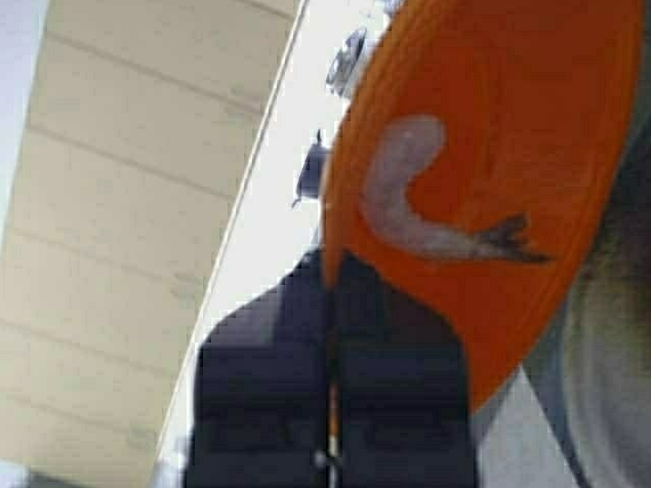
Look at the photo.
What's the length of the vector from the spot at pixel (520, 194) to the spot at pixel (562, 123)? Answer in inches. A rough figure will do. Best guess: 1 in.
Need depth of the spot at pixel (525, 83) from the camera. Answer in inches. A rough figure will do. Estimated at 8 in.
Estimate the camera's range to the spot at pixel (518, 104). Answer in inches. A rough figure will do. Close to 8 in.
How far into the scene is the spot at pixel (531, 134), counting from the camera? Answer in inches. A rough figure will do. Around 8 in.
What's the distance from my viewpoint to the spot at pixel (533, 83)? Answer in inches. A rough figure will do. The depth is 8 in.
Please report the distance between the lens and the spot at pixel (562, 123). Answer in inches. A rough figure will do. Around 8 in.
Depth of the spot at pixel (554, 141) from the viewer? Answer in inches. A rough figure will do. The camera is 8 in from the spot at pixel (554, 141).
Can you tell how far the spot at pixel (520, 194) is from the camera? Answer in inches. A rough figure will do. 8 in from the camera.
